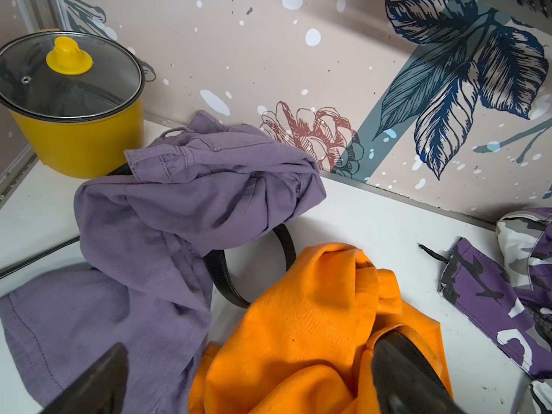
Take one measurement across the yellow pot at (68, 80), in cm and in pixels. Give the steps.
Real size ~ 17.5 cm
Edges: (24, 134), (132, 54)
Size in the image = sqrt((132 - 24)**2 + (134 - 54)**2) = 134 px
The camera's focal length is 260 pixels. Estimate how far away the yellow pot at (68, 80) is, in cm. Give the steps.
Distance = focal length * real size / size in the image = 260 * 17.5 / 134 = 34.0 cm
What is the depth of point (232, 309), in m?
0.35
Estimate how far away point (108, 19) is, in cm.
40.6
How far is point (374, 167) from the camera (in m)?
0.56
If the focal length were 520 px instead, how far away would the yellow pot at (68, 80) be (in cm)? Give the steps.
Distance = focal length * real size / size in the image = 520 * 17.5 / 134 = 67.9 cm
